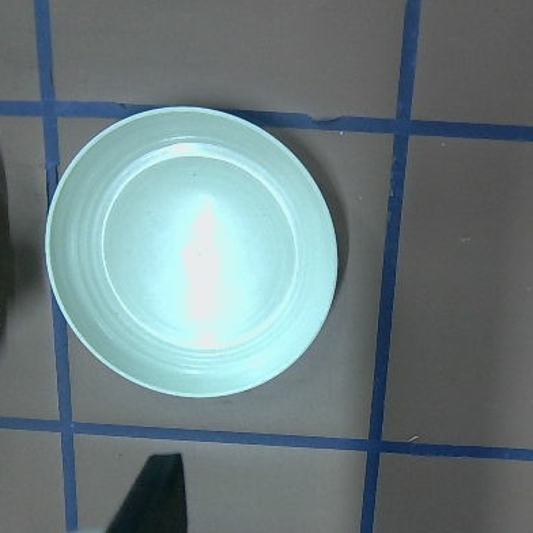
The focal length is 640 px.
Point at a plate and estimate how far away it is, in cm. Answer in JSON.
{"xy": [192, 241], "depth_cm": 44.8}
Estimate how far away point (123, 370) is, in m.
0.455
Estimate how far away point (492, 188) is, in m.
0.437
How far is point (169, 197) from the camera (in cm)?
44.0
